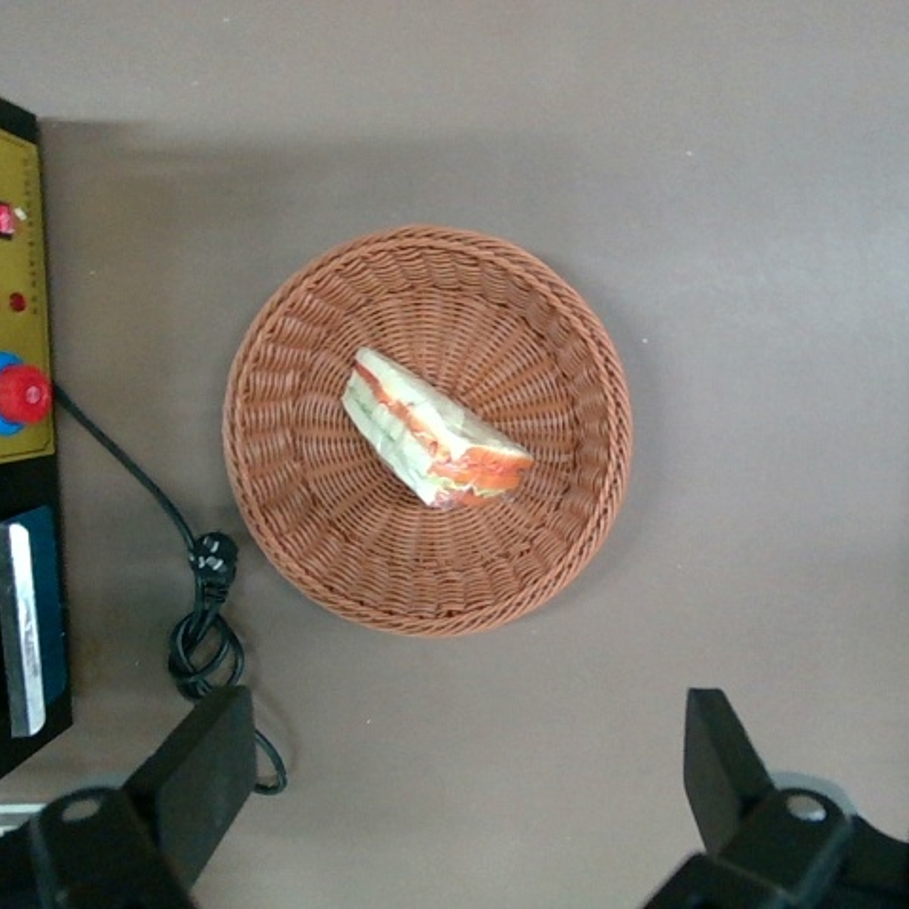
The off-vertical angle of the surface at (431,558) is 83 degrees.
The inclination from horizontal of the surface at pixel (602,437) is 59 degrees.
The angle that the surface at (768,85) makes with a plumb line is 90 degrees.
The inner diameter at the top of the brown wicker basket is 0.273 m.
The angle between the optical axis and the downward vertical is 10 degrees.
